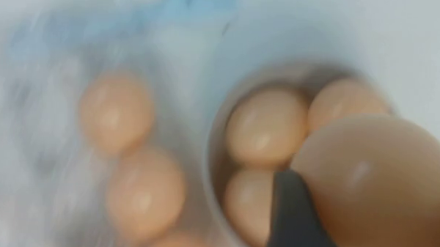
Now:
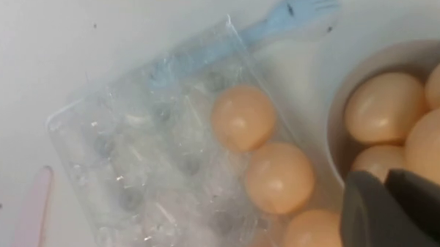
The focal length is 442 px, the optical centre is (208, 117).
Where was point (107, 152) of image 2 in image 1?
out of view
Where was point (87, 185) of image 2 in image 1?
out of view
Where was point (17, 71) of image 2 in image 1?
out of view
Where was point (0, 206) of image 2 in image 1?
out of view
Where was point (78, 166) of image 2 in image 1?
out of view
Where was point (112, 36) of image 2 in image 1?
out of view
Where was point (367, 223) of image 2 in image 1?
on the gripper
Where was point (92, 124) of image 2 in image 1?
out of view
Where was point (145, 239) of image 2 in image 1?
out of view
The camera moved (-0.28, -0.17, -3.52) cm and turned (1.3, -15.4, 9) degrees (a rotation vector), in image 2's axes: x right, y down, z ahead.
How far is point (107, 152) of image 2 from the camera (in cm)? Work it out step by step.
In image 1: out of view, so can't triangulate
Depth: about 34.4 cm
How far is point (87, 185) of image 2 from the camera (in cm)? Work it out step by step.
In image 1: out of view, so can't triangulate
Depth: about 34.0 cm
